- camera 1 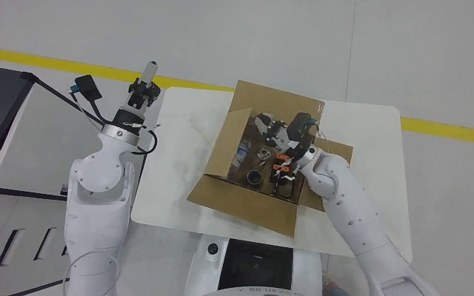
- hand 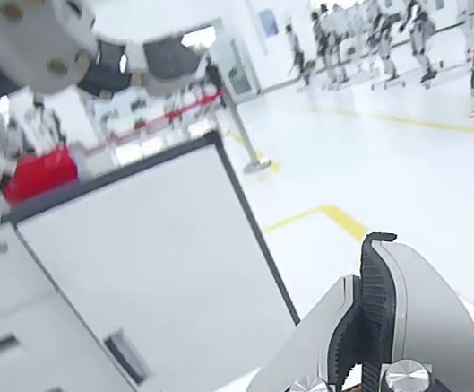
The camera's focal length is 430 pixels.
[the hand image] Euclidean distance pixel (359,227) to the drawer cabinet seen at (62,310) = 1.643 m
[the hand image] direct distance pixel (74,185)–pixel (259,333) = 0.428 m
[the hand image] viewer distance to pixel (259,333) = 0.889 m
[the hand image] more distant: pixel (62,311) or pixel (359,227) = pixel (359,227)
